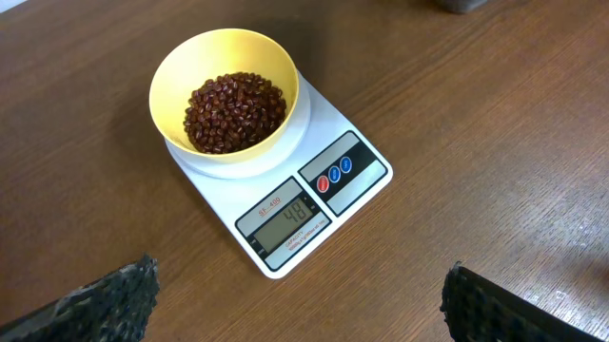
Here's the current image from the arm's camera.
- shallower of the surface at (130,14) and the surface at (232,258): the surface at (232,258)
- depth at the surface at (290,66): 0.254 metres
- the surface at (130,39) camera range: 0.377 metres
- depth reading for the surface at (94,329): 0.068 metres
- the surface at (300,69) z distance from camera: 0.355 metres
